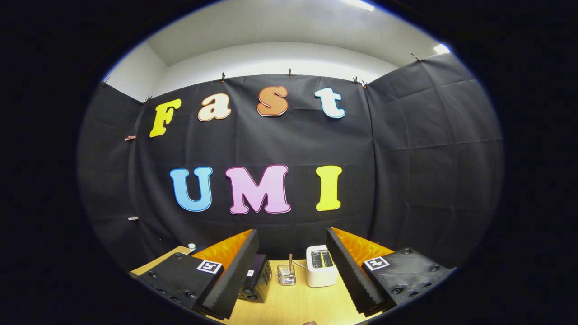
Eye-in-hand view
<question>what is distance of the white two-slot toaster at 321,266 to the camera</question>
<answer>Approximately 40.7 centimeters.</answer>
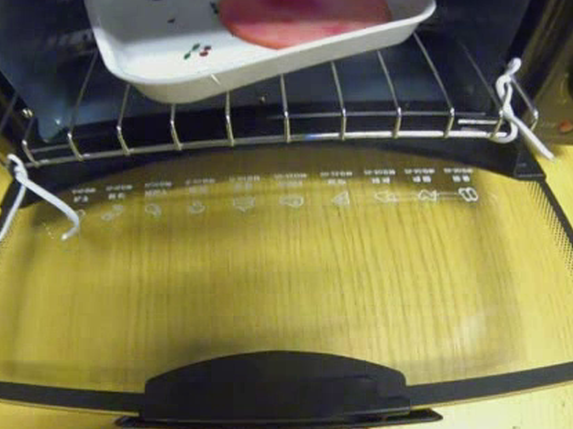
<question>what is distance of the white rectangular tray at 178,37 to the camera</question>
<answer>Approximately 17.8 centimeters.</answer>
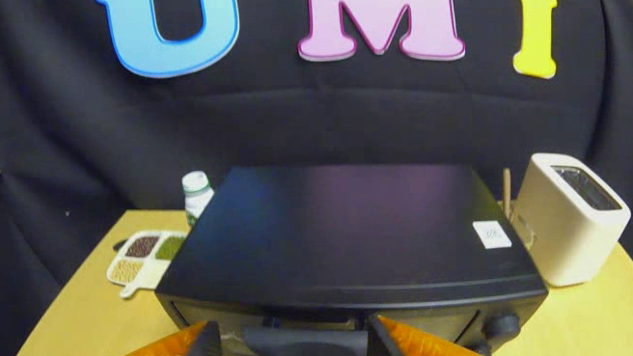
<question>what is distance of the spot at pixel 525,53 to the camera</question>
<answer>Approximately 62.7 centimeters.</answer>
